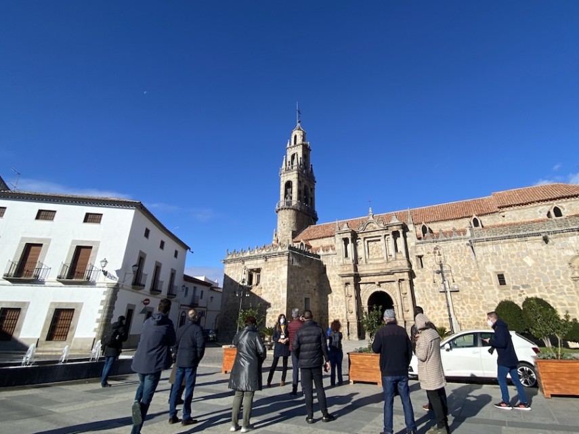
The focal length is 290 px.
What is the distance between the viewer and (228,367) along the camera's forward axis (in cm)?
1041

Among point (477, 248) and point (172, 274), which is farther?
point (172, 274)

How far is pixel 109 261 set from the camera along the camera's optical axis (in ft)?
59.5

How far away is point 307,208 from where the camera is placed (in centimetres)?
3957

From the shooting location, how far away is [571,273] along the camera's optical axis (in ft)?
55.9

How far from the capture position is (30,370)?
7991mm

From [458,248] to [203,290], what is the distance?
91.7 feet

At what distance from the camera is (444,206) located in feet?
90.3

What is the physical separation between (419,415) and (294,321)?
346cm

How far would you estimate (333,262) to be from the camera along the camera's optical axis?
26.8 meters

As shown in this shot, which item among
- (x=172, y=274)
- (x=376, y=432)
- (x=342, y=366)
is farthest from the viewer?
(x=172, y=274)

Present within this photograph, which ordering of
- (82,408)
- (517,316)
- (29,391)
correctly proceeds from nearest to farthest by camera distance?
(82,408) < (29,391) < (517,316)

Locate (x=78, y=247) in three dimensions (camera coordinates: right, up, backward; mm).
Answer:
(-12193, -1821, -18600)

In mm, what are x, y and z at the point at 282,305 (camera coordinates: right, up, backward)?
(-412, -6818, -22546)

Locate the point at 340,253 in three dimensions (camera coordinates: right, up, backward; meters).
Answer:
(4.92, -3.42, -26.42)

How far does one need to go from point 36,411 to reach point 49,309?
1410 cm

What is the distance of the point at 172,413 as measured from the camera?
5092 millimetres

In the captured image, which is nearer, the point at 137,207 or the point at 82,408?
the point at 82,408

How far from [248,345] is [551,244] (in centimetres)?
2306

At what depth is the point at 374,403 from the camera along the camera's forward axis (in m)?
6.11

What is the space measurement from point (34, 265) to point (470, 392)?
2193cm

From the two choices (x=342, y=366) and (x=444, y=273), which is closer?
(x=342, y=366)

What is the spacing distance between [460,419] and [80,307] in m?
19.0
